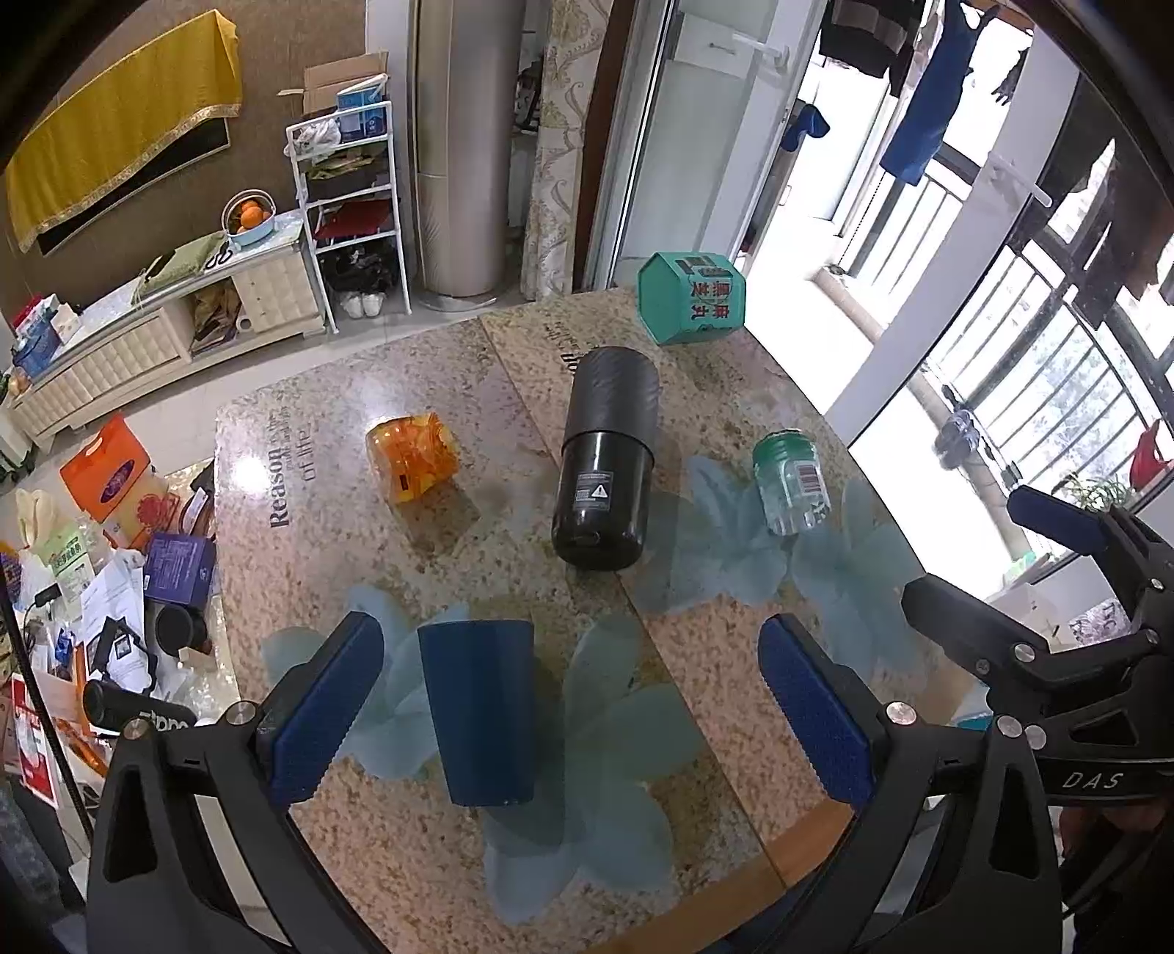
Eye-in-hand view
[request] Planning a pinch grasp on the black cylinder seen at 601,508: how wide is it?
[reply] 0.067 m
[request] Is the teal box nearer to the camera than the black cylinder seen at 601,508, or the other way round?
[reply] The black cylinder
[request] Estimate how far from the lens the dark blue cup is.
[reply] 0.234 m
